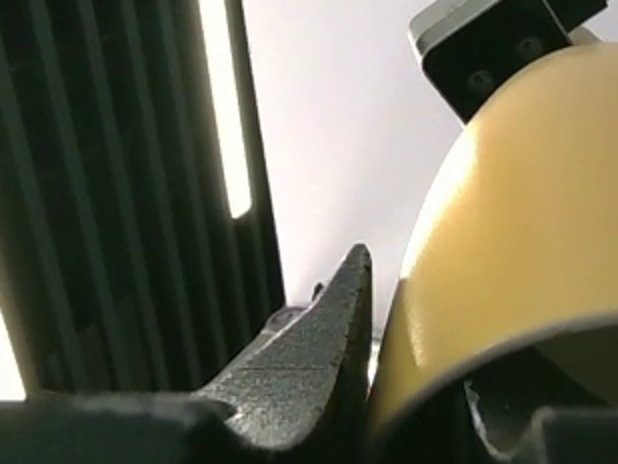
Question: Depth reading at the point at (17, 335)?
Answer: 87.4 in

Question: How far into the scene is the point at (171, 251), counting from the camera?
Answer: 103.8 in

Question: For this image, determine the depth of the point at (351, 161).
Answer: 37.1 in

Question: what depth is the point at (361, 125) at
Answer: 35.7 in

